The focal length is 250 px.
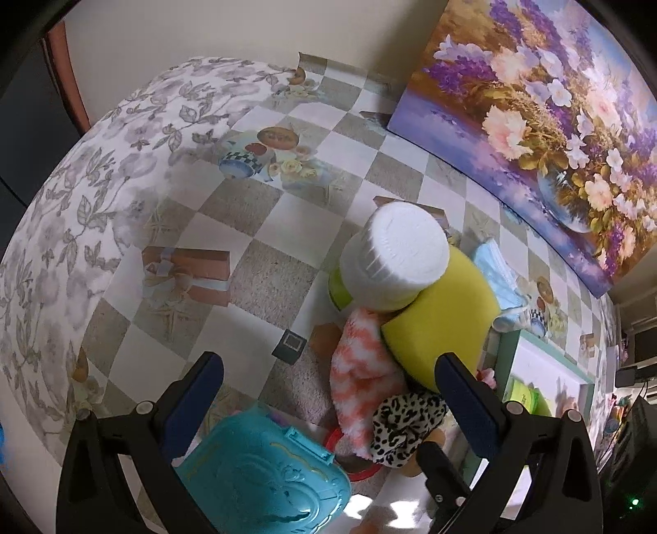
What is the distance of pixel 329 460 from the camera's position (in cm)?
10.4

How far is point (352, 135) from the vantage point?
11.32 inches

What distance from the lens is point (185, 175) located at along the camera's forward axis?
22.7cm

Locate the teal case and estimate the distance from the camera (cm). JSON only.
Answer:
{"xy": [262, 479], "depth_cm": 8.8}

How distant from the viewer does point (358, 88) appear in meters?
0.303

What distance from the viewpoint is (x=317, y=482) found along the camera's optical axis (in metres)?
0.094

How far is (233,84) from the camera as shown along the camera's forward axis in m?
0.295

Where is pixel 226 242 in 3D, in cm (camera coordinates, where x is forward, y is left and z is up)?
(21.2, 9.1, 3.6)

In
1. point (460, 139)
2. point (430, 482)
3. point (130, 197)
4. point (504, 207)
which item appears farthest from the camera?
point (504, 207)

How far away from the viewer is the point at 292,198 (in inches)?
9.41

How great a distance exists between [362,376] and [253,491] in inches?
4.09

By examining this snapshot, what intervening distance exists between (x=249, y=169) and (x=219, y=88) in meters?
0.216

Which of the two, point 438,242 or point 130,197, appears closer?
point 438,242

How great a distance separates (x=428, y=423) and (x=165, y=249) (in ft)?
0.859

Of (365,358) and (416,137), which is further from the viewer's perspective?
(416,137)

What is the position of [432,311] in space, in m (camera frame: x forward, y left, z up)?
(0.144, -0.064, -0.018)

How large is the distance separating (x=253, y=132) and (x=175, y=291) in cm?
20.8

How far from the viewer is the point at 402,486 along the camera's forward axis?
169 mm
